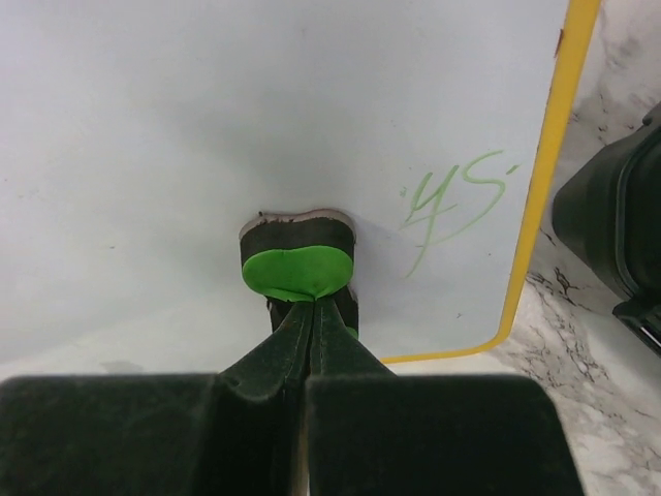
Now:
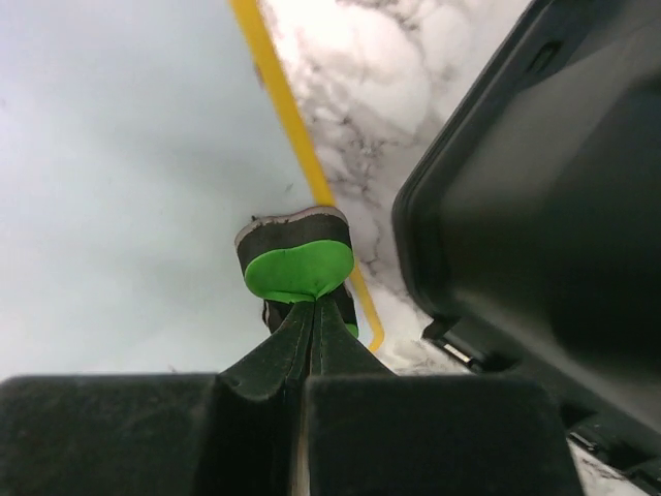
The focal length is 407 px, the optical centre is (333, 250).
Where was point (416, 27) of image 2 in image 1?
out of view
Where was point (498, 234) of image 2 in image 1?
out of view
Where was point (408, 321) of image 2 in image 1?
[530, 306]
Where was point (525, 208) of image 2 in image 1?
out of view
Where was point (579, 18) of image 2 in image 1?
out of view
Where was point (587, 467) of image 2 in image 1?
out of view
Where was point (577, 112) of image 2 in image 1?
out of view
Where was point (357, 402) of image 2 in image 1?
on the gripper
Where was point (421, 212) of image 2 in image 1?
out of view
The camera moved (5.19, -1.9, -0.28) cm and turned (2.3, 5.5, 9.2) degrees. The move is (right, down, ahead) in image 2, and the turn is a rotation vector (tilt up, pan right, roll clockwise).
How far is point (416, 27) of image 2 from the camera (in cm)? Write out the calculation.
In image 1: out of view, so can't triangulate
Estimated depth ≈ 23.6 cm
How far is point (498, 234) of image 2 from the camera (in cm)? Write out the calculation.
In image 1: out of view, so can't triangulate
Estimated depth ≈ 8.1 cm
